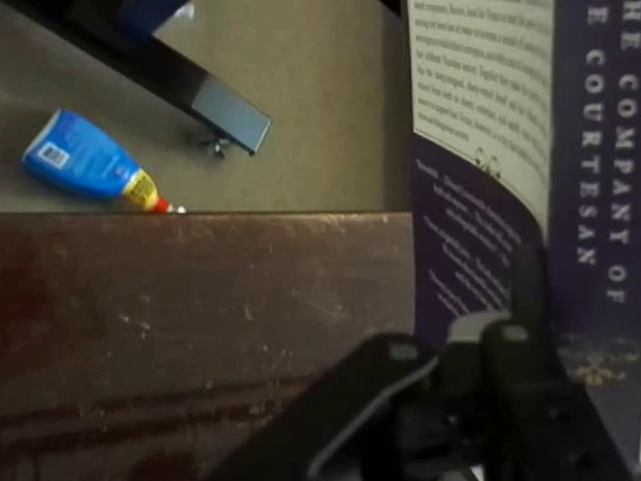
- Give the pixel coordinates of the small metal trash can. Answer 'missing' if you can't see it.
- missing
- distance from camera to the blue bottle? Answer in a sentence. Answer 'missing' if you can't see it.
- The blue bottle sits about 124.6 cm away.
